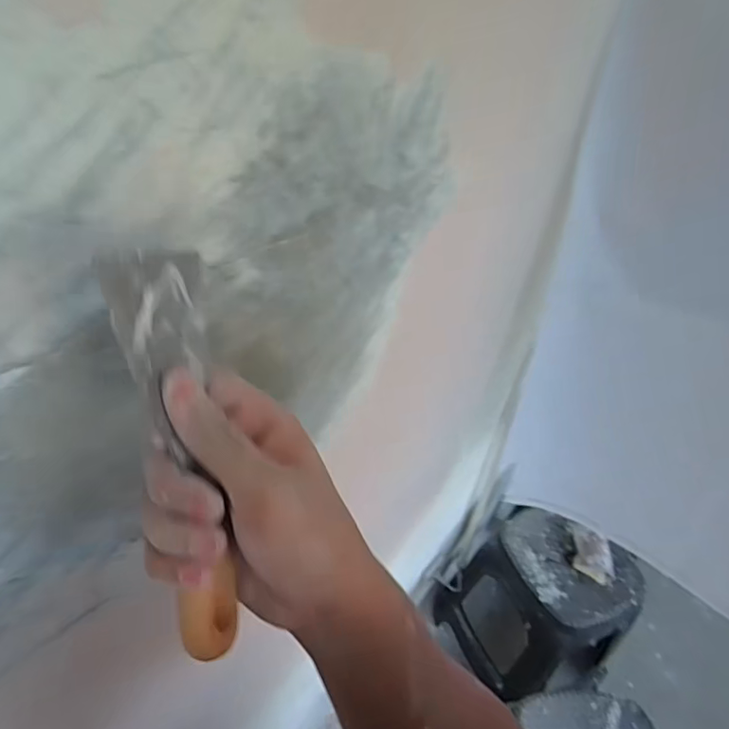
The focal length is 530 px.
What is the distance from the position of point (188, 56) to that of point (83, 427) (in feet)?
0.587

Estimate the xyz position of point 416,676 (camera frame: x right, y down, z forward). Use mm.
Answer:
(26, 155, 270)

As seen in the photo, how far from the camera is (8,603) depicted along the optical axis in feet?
0.957

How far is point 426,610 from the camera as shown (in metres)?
1.576

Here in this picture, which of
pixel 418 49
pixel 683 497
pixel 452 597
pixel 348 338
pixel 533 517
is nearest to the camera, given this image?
pixel 418 49

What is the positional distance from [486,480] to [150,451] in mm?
1114

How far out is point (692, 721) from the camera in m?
1.505

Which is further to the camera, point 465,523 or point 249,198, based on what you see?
point 465,523

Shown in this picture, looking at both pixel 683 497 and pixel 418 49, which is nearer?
pixel 418 49

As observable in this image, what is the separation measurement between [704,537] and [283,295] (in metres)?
0.728

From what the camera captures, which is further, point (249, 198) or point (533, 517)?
point (533, 517)

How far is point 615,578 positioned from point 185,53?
1.346 m

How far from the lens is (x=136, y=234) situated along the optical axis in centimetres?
23.5

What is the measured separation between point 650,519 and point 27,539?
2.751ft

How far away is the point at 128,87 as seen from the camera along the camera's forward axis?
202mm

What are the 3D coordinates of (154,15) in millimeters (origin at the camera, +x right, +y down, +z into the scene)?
(-80, -132, 195)

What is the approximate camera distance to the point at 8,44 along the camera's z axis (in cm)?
16.5

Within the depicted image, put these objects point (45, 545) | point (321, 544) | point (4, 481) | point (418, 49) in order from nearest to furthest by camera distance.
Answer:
point (321, 544) → point (4, 481) → point (45, 545) → point (418, 49)

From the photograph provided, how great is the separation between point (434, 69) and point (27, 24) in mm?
251

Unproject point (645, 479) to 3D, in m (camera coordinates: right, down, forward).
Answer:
(0.425, 0.173, 0.830)

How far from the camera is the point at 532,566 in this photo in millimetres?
1228

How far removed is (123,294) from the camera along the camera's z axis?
18.4 centimetres

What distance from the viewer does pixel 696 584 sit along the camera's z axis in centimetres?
80.3
